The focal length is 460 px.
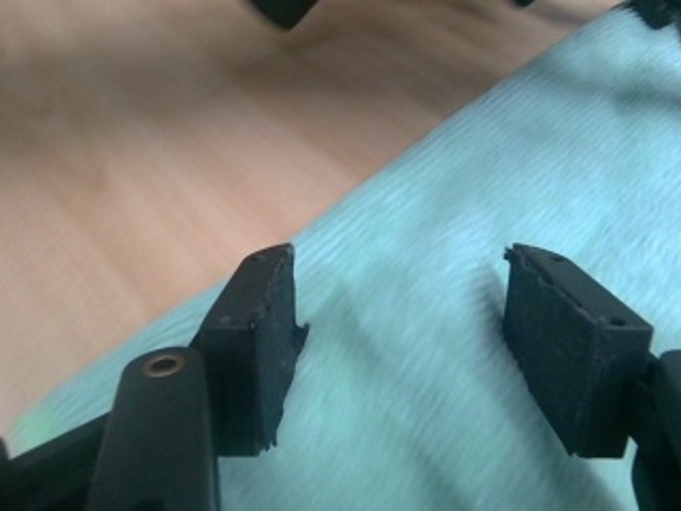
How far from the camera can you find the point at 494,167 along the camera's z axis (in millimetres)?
120

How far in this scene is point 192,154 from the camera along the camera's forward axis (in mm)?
143

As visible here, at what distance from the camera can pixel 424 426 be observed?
0.276ft

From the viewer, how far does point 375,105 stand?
15.1 cm

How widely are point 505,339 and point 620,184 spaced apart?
56 mm

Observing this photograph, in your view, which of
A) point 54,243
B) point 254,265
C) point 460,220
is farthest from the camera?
point 54,243

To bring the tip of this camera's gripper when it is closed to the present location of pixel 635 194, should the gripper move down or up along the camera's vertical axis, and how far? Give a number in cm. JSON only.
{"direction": "up", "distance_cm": 2.2}

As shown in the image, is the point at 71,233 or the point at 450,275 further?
the point at 71,233

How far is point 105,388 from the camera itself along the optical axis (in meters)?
0.091

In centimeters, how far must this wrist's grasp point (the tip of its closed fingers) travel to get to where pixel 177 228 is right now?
6.3

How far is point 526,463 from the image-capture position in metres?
0.080

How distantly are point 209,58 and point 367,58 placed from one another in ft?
0.185

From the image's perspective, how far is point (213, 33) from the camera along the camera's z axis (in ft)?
0.573

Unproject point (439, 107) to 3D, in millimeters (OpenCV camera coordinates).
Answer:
(32, -48, 149)

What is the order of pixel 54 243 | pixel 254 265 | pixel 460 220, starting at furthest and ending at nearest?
pixel 54 243 > pixel 460 220 > pixel 254 265

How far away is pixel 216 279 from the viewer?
0.120 m

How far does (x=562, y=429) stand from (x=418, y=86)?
11.9 cm

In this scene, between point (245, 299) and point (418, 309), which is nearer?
point (245, 299)

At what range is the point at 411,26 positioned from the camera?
0.172 meters

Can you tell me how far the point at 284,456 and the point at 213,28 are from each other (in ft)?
0.518

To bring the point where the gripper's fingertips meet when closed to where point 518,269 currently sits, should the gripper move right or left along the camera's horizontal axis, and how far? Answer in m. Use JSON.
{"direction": "right", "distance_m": 0.021}

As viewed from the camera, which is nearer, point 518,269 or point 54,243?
point 518,269

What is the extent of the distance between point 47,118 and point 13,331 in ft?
0.250

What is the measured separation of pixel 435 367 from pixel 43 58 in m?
0.177

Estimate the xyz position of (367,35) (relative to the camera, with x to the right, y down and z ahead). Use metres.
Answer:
(0.010, -0.082, 0.171)

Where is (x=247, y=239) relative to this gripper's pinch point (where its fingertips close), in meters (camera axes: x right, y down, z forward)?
(-0.039, -0.011, 0.014)

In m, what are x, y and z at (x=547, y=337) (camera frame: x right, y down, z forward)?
(0.035, 0.014, 0.077)
